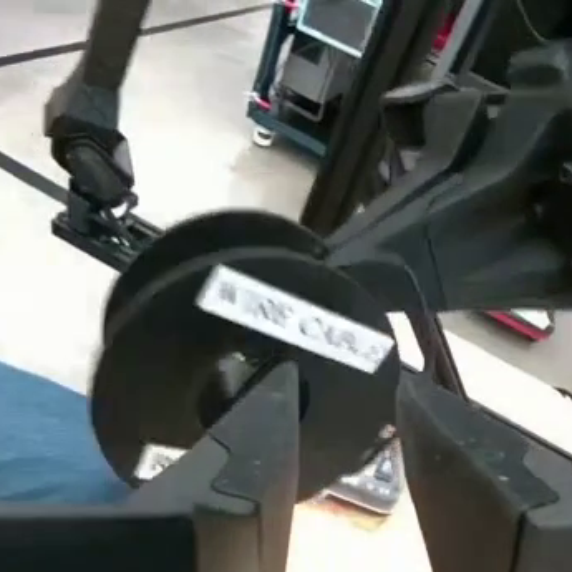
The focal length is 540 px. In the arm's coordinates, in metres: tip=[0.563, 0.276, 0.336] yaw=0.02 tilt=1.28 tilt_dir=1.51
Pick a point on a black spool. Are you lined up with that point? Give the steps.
Black spool: pixel (241, 358)
Spot straight below the gripper: (330, 436)
Gap right in the picture ~ -0.023 m
Gap up in the picture ~ 0.003 m
Picture right, in the arm's axes = (cos(yaw), sin(yaw)) = (cos(0.02), sin(0.02)) = (1.000, 0.020)
Picture up, in the arm's axes = (-sin(yaw), cos(yaw)) = (-0.020, 1.000)
Move = gap right * picture right + gap up * picture up = -0.023 * (1.000, 0.020) + 0.003 * (-0.020, 1.000) = (-0.023, 0.003) m
New position = tip + move = (0.563, 0.276) + (-0.023, 0.003) = (0.540, 0.279) m
Length of the move = sqrt((-0.023)**2 + 0.003**2) = 0.023 m
Lined up (within 0.02 m)? 0.023 >= 0.02, so no
